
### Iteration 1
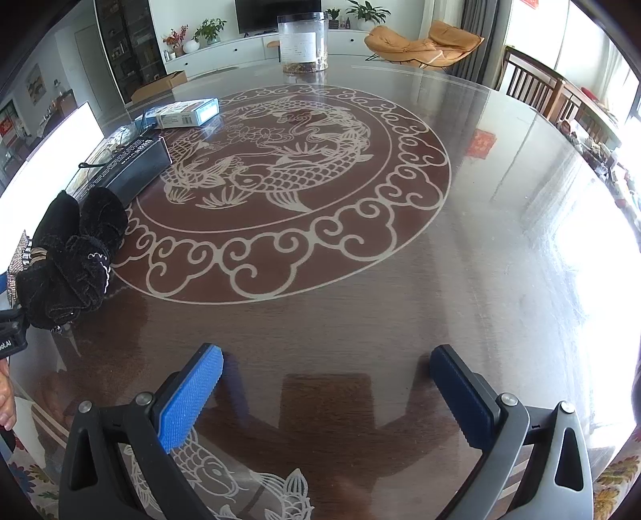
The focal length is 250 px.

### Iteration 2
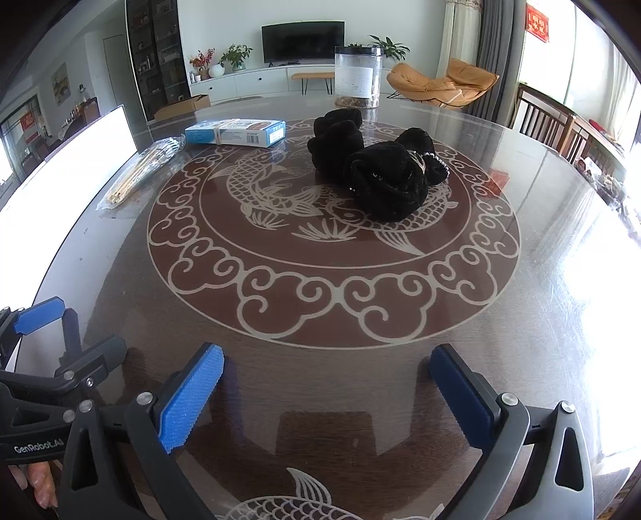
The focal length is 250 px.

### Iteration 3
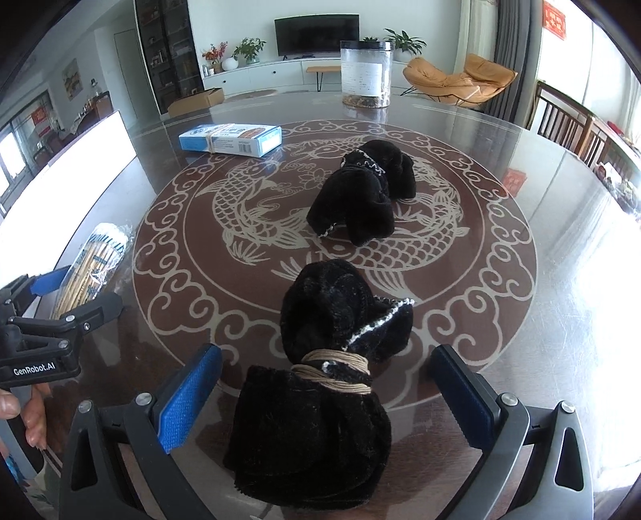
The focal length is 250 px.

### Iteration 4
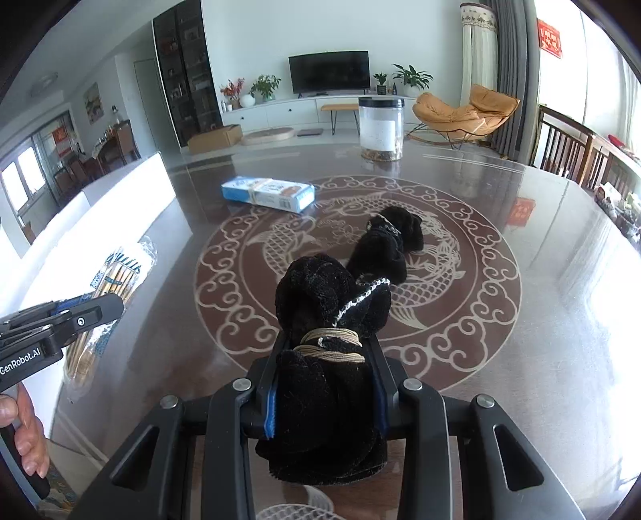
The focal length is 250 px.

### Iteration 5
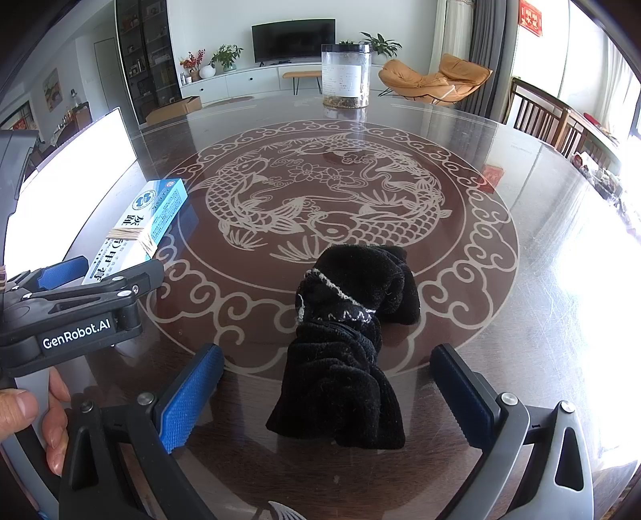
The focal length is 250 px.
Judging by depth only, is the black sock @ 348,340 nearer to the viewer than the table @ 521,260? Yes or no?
Yes.
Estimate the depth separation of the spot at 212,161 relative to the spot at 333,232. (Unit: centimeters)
7.2cm.
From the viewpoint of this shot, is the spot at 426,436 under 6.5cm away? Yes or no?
No.
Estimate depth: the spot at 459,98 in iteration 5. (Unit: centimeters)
132.2cm.
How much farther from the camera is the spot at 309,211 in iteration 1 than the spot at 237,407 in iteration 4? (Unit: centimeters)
9.3cm.
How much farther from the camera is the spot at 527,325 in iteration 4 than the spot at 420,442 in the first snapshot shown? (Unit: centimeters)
7.8cm.
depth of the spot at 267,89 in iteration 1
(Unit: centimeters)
28.1cm.
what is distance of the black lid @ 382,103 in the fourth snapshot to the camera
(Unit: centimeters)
35.4cm.
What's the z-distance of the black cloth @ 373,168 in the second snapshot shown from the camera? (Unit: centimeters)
15.6cm.
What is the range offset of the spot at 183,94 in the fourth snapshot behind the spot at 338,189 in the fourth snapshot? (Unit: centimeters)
183.3cm.
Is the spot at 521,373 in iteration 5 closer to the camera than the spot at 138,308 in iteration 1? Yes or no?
Yes.
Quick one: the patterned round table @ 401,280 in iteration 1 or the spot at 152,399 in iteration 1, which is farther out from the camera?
The patterned round table @ 401,280 in iteration 1.
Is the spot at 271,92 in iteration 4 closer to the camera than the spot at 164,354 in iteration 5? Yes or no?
No.
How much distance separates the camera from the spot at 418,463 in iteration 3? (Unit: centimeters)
8.3cm.
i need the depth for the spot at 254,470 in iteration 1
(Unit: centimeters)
8.7cm.
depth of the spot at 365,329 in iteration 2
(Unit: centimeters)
12.4cm.
